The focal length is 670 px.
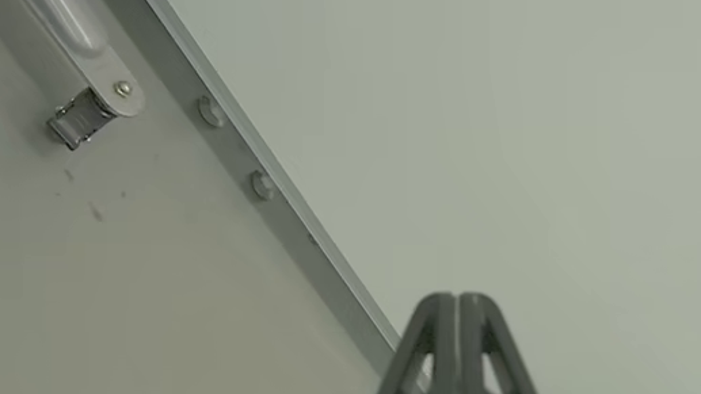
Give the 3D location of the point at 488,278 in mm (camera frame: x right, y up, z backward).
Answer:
(156, -90, -727)

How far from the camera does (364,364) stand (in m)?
0.87

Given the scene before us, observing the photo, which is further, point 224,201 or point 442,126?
point 224,201

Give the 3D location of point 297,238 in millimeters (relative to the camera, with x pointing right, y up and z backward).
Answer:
(-64, -54, -854)

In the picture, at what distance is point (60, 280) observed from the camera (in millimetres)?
575

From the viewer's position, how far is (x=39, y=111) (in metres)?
0.62

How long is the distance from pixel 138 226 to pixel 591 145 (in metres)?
0.44

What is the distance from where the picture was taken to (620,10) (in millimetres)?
550

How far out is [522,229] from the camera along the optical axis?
2.240 feet

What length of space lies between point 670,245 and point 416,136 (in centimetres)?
28.1

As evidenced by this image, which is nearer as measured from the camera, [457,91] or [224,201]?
[457,91]

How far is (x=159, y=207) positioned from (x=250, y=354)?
0.584 ft

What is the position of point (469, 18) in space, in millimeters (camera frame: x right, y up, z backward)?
(107, 158, -597)

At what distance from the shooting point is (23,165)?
0.59 meters

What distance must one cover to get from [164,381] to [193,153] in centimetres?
26.0

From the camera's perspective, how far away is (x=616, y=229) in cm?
64.8

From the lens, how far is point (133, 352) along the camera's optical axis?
603 millimetres

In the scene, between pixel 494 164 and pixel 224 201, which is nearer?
pixel 494 164

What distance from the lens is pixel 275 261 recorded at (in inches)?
31.62

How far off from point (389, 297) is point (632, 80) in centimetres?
37.1

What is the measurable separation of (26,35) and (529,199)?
1.605 ft
